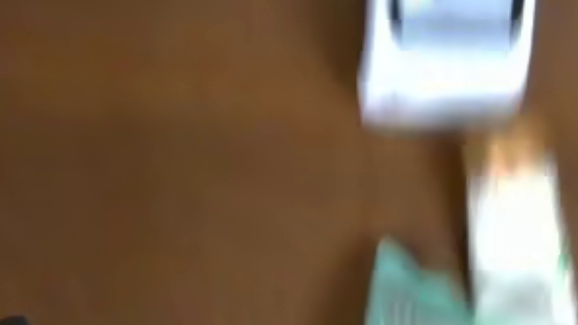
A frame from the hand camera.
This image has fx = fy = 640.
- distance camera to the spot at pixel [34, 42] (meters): 0.39
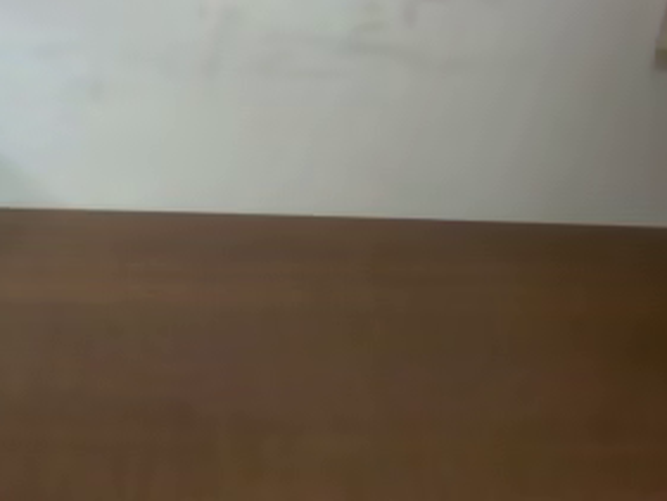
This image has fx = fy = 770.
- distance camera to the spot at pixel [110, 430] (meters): 0.37
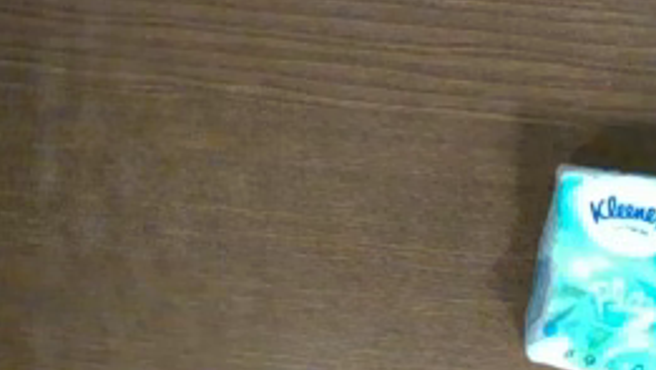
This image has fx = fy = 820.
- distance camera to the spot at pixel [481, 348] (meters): 0.32
